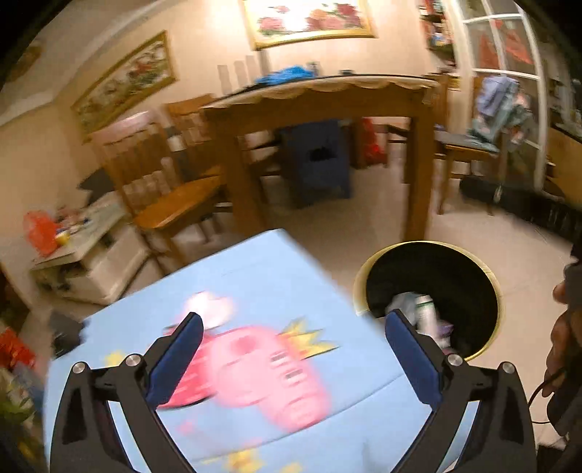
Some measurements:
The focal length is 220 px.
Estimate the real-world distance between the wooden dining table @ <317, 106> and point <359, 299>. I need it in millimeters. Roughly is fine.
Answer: About 611 millimeters
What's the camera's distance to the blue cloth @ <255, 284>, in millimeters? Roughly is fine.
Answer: About 322 millimeters
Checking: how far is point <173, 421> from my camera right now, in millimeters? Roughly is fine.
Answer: About 165 millimeters
